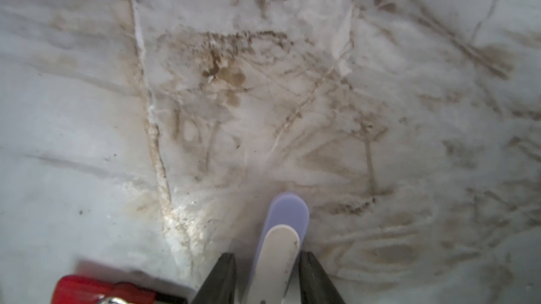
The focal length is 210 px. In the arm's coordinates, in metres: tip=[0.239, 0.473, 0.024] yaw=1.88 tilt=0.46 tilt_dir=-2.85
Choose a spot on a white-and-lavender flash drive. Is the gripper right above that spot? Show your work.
White-and-lavender flash drive: pixel (277, 265)
Where the gripper would land: (270, 263)
Offset right in the image ≈ 0.003 m
Offset up in the image ≈ 0.004 m
Image right, in the arm's axes = (cos(yaw), sin(yaw)) = (cos(1.88), sin(1.88)) = (-0.304, 0.953)
Image up, in the arm's axes = (-sin(yaw), cos(yaw)) = (-0.953, -0.304)
Move = offset right * image right + offset up * image up = 0.003 * (-0.304, 0.953) + 0.004 * (-0.953, -0.304) = (-0.005, 0.002) m
Target = tip + move = (0.239, 0.473) + (-0.005, 0.002) = (0.234, 0.475) m
Distance to move = sqrt((-0.005)^2 + 0.002^2) = 0.005 m
Lined up (within 0.02 m)? 0.005 < 0.02, so yes
